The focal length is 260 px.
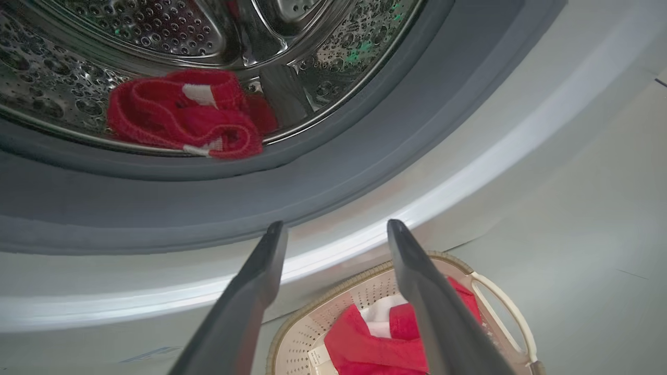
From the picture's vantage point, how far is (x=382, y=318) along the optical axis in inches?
13.19

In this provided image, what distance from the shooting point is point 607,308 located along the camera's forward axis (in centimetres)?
37.7

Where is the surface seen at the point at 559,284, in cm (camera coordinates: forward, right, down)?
(40.0, 36.4, 16.4)

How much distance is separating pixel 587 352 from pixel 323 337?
1.272 ft

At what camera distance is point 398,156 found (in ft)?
0.482

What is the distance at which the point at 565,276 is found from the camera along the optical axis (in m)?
0.405

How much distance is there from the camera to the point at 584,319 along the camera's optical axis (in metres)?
0.371

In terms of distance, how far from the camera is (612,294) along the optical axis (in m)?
0.387

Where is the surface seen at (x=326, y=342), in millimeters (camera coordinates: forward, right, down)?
(314, -9, 198)

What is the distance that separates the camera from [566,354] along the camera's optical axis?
35.0cm

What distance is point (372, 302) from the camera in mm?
312

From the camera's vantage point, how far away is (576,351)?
13.82 inches

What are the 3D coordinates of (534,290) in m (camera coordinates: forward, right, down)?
(0.398, 0.321, 0.171)
